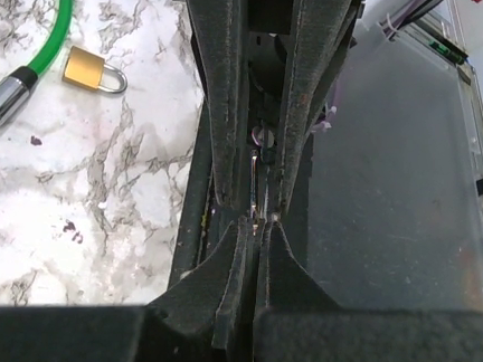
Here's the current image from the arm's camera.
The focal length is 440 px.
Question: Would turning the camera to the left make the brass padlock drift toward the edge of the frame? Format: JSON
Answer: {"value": "no"}

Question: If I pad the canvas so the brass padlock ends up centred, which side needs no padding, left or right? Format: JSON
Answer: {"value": "right"}

